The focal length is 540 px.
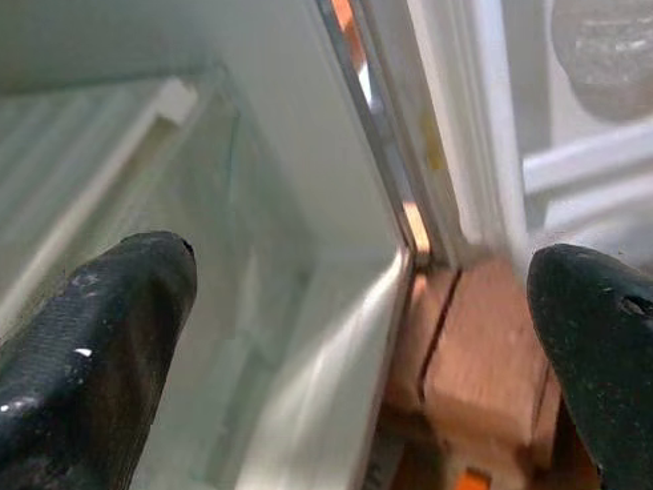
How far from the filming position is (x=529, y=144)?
312 millimetres

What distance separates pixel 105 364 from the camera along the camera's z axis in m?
0.064

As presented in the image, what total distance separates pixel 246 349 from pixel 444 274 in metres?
0.208

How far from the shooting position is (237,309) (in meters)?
0.415

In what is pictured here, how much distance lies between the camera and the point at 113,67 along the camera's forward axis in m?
0.388

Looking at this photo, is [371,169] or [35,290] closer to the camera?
[35,290]

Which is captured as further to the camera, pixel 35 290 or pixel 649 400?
pixel 35 290

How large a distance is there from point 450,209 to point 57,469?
39.6 cm

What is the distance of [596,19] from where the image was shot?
0.960ft

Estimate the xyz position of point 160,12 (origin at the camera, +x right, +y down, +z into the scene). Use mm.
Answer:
(-108, -150, 342)

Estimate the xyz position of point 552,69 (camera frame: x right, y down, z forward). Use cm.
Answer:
(13.2, -10.2, 31.2)

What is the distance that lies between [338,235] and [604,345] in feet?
1.364

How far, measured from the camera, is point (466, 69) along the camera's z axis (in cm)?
26.6

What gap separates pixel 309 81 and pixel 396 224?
158mm

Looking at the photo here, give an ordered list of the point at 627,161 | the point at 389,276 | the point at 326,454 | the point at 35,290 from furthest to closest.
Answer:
the point at 389,276, the point at 326,454, the point at 627,161, the point at 35,290

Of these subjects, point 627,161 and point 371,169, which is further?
point 371,169

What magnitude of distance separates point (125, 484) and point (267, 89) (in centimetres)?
33.4

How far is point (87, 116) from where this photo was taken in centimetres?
33.2

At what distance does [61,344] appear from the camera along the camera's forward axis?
0.202ft

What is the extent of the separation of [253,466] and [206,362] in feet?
0.314

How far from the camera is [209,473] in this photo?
38.6 cm

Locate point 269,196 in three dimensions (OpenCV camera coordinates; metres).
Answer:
(-0.048, -0.040, 0.444)

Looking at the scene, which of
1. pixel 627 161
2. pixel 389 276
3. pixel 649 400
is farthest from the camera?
pixel 389 276
